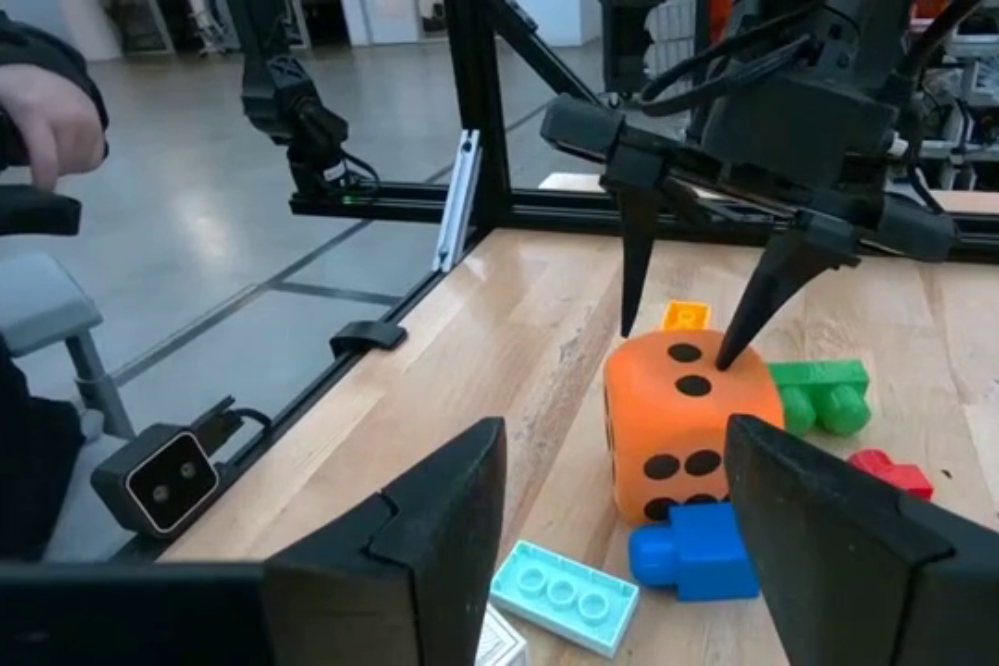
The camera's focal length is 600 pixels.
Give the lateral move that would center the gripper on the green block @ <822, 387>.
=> right by 14.7 centimeters
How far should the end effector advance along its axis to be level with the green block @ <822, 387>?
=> about 22.5 centimeters
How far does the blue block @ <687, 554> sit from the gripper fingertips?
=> about 18.2 centimeters
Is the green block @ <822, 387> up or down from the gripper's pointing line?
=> down
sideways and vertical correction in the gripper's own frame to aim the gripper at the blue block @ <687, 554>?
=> right by 4.8 centimeters and down by 12.9 centimeters
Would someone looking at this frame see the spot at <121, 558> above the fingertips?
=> no
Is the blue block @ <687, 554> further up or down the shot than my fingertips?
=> down
